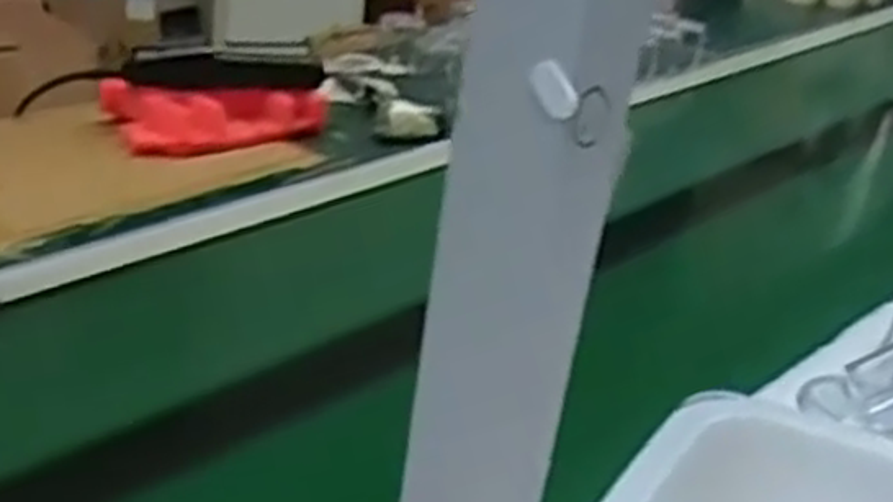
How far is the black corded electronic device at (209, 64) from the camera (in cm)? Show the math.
Opposite edges: (121, 68), (323, 67)
Physical size ≈ 19.7 cm
Apparent size = √((323 - 121)² + (68 - 67)²) = 202 px
Focal length ≈ 1120 px
Depth = focal length × physical size / apparent size = 1120 × 19.7 / 202 = 109.2 cm
